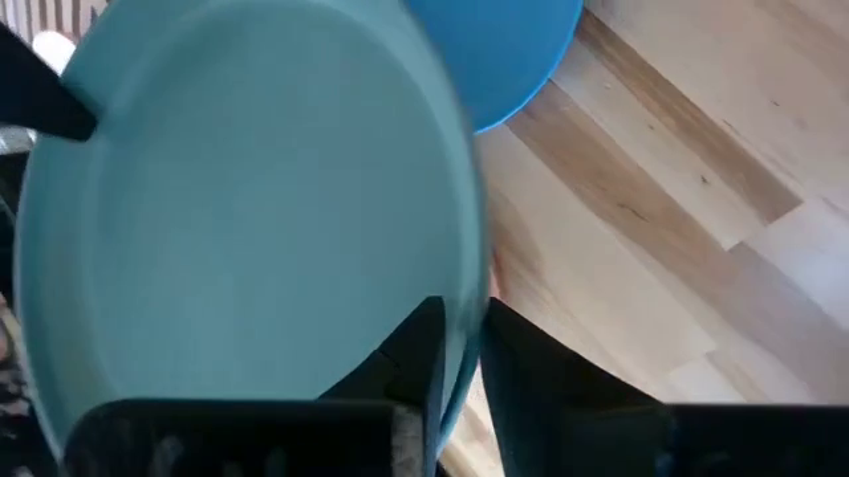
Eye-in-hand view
Question: Give the fingertip-relative position of the pale teal plate at x=258, y=217, gripper frame.
Answer: left by 7.0 cm; up by 1.2 cm; forward by 4.9 cm

Question: Alignment to the blue plate at x=502, y=39, two components please: lateral and vertical.
Answer: right by 3.9 cm; up by 8.6 cm

Question: The blue plate at x=502, y=39 — depth?
Answer: 28.8 cm

